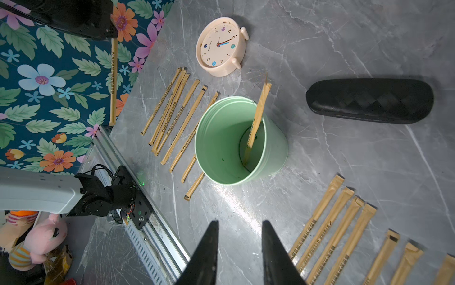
> Determine the axial distance between the fingertips and the black oblong case at <381, 100>. Give it in metres. Round it.
0.17m
> Should the jaws be shifted right to match up with the black oblong case at <381, 100>? Write 1 for yes and 0 for no.
1
> up or down in the cam view to aim at the black oblong case at <381, 100>
up
